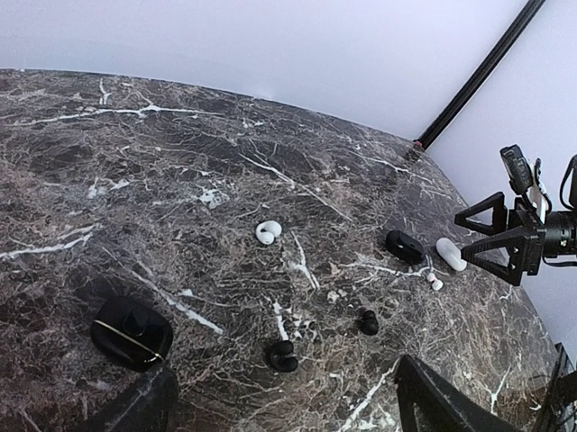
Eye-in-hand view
1. Given pixel (x=500, y=281) and pixel (x=412, y=329), return the one farther from the camera. Answer in JSON.
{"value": "pixel (x=500, y=281)"}
2. How far apart are pixel (x=230, y=277) and pixel (x=371, y=211) in real space, point to point, in centimeters? Answer in JSON.
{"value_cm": 26.1}
3. Distance between pixel (x=334, y=344) and pixel (x=500, y=281) please
Measure in centimeters. Answer in JSON.
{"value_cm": 49.8}
4. Need depth of pixel (x=371, y=211) from the camera. Measure in centimeters. Answer in JSON.
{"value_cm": 44.2}
